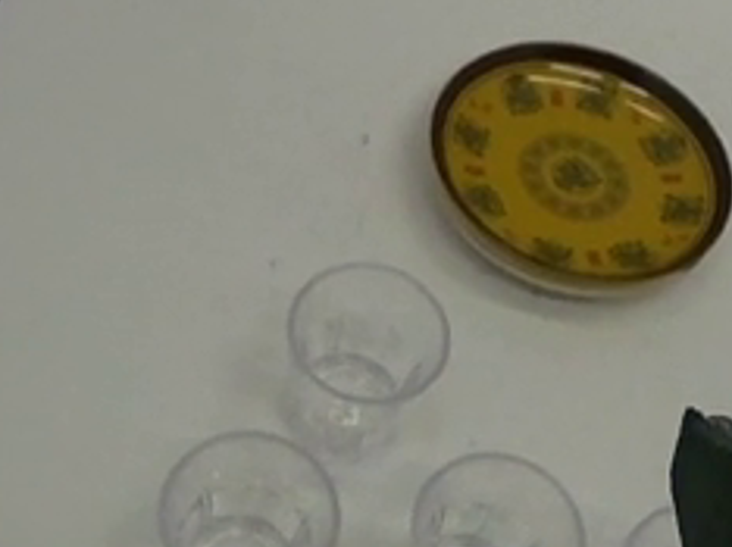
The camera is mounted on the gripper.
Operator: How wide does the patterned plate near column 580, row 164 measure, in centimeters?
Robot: 14.7 cm.
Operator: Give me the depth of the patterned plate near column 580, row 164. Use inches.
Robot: 23.9 in.
